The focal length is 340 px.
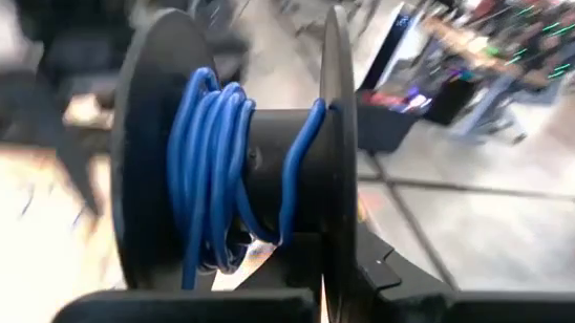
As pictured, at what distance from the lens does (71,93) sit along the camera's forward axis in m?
0.204

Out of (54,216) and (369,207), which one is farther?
(369,207)

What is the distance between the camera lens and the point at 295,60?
331.9 cm

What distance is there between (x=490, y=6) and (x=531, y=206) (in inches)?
74.32

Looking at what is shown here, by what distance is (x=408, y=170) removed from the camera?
2416 mm

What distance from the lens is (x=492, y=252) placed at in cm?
198.6

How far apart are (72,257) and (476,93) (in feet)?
11.048

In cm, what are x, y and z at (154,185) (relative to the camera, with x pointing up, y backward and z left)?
(-0.6, -8.8, 3.5)

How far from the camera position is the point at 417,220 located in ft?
6.540

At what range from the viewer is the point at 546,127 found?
4140 millimetres

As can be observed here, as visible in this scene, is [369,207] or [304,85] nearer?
[369,207]

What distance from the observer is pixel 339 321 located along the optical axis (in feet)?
0.267

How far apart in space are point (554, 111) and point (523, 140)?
5.992 feet

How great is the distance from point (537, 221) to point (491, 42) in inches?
66.93

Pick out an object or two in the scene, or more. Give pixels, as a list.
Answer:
- cord-wound spool [248,158]

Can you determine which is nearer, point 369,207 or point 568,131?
point 369,207

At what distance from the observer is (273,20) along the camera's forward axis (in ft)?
13.300

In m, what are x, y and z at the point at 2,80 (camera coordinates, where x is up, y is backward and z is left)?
(0.046, -0.188, 0.160)
